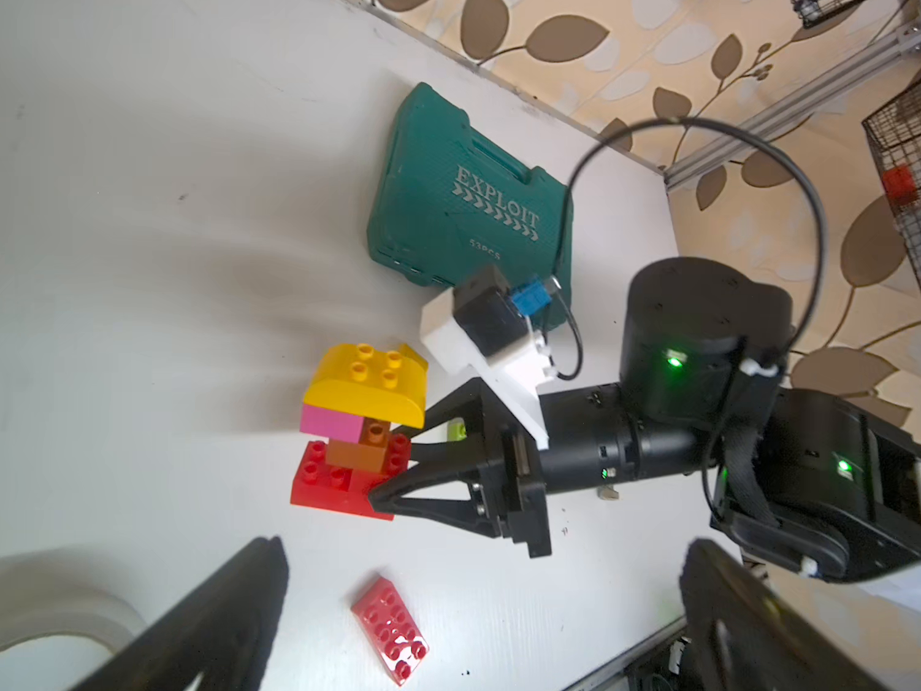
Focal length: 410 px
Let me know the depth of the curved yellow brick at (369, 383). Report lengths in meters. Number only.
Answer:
0.233
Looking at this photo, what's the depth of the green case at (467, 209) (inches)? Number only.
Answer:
16.8
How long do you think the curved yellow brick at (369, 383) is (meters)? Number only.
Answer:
0.062
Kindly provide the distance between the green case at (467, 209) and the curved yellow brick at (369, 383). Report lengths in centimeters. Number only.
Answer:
24.6
